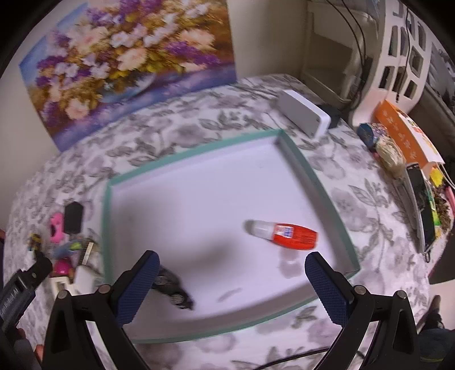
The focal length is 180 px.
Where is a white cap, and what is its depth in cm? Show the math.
Position in the image: (263, 229)
Opposite edges: (250, 228), (273, 231)
Apparent size = sqrt((273 - 250)^2 + (231 - 228)^2) = 23 px
Real size ≈ 2.6 cm
Depth = focal length * real size / apparent size = 180 * 2.6 / 23 = 20.3 cm
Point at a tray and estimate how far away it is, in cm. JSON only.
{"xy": [185, 206], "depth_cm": 23.1}
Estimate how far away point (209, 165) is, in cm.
26.0
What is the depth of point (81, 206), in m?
0.24
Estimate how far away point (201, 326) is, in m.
0.16
